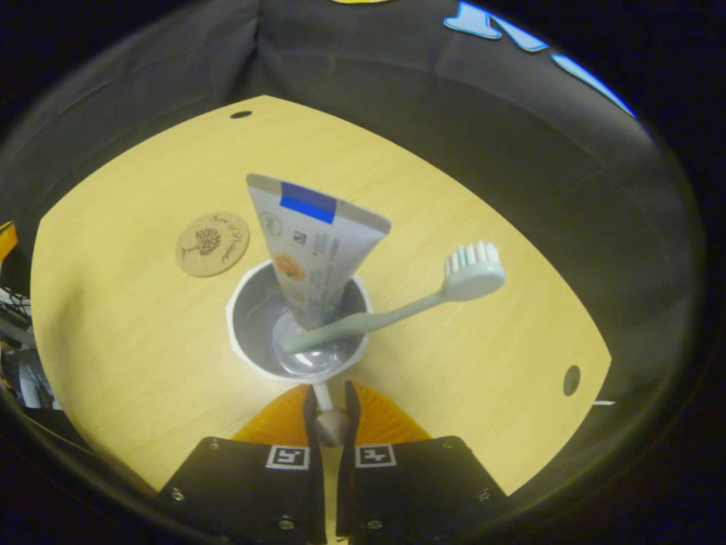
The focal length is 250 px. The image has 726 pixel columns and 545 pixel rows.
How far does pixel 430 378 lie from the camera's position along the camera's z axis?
19.8cm

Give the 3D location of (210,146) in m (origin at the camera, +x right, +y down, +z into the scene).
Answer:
(-0.258, -0.271, 0.336)

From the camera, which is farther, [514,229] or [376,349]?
[514,229]

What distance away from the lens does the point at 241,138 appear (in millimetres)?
354

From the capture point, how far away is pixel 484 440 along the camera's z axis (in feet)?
0.562

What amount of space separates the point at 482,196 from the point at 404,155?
147mm

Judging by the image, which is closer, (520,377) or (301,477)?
(301,477)

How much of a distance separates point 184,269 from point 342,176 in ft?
0.759

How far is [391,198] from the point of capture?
0.983ft

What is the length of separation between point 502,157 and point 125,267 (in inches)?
21.63

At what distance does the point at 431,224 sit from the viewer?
291 mm

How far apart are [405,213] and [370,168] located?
3.94 inches

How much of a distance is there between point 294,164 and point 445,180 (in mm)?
221

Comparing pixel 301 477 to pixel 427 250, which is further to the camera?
pixel 427 250

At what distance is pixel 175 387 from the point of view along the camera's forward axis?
14.6 centimetres

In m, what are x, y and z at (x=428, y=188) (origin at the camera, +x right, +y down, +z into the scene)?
(0.093, -0.132, 0.323)

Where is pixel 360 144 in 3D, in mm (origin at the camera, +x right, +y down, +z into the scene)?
(4, -239, 364)

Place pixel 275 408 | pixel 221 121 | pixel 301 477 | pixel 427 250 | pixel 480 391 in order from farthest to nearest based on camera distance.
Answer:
1. pixel 221 121
2. pixel 427 250
3. pixel 480 391
4. pixel 275 408
5. pixel 301 477

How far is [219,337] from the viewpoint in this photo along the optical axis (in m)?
0.178

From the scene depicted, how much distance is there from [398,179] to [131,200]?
41.1 centimetres

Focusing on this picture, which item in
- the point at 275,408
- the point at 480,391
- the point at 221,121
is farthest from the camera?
the point at 221,121

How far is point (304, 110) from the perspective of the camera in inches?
17.30

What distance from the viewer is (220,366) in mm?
166
